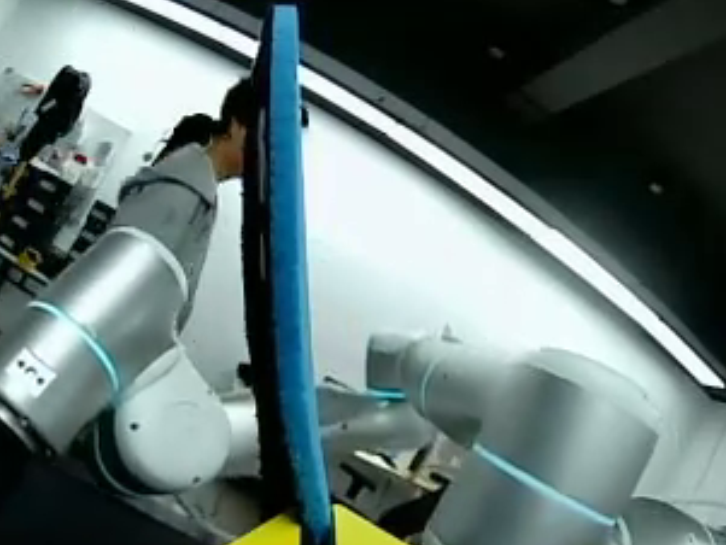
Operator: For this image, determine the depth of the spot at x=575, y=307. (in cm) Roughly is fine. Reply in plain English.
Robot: From where the picture was taken, the spot at x=575, y=307 is about 373cm away.
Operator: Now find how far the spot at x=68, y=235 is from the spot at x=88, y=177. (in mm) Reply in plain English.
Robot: Measured point to point, the spot at x=88, y=177 and the spot at x=68, y=235 are 503mm apart.
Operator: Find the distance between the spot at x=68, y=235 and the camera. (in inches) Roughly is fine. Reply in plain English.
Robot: The camera is separated from the spot at x=68, y=235 by 102in.
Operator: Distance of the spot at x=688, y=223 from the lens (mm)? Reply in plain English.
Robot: From the viewpoint of this photo, the spot at x=688, y=223 is 3450mm away.
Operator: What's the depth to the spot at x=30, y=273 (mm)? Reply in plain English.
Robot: The range from the camera to the spot at x=30, y=273 is 2348mm.
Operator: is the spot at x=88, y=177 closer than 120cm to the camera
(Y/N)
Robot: N.
